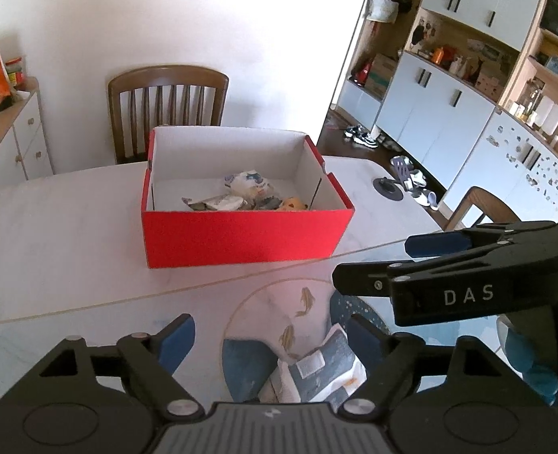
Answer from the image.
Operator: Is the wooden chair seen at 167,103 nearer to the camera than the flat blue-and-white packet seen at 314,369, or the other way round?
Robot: The flat blue-and-white packet
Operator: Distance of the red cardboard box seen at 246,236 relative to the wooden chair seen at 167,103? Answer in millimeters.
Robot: 923 mm
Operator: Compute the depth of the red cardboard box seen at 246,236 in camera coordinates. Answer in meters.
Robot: 0.38 m
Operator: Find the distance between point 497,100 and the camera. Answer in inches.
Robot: 63 in
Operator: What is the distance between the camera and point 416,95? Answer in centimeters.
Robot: 215 cm
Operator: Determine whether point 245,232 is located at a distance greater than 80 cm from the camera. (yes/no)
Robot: No
